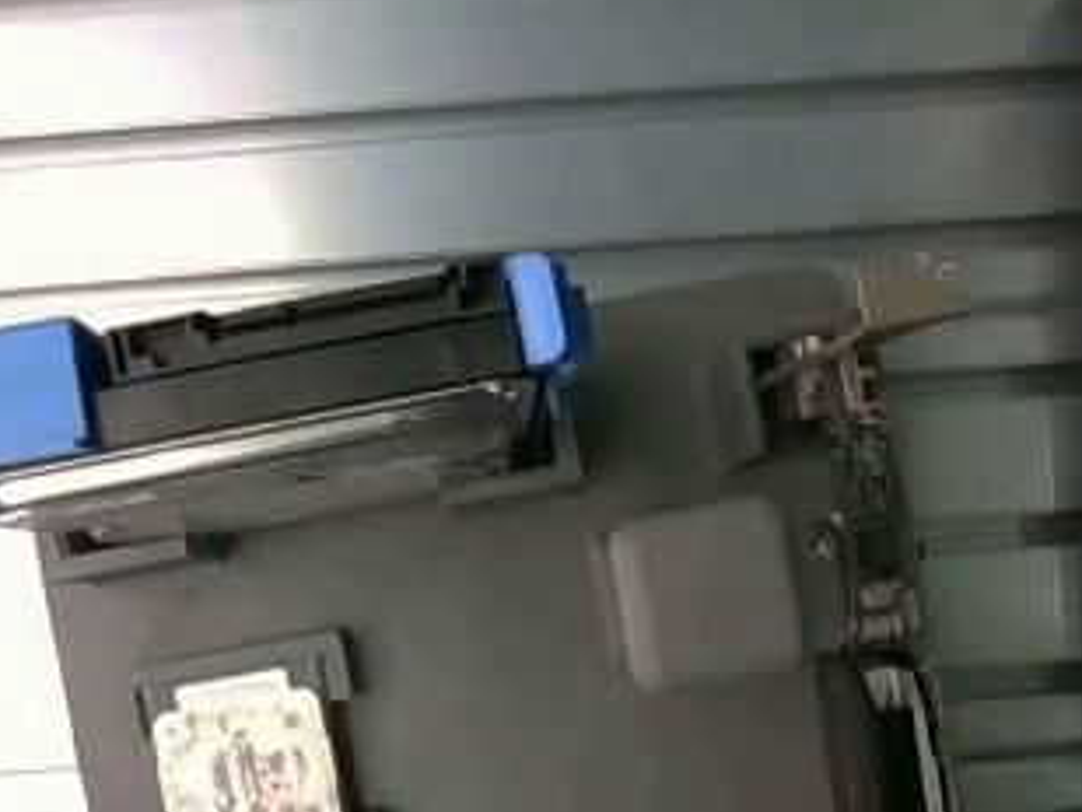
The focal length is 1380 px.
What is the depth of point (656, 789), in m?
0.359
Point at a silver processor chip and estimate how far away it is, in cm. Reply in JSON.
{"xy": [246, 754], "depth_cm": 34.4}
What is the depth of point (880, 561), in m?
0.292
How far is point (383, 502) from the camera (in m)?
0.356
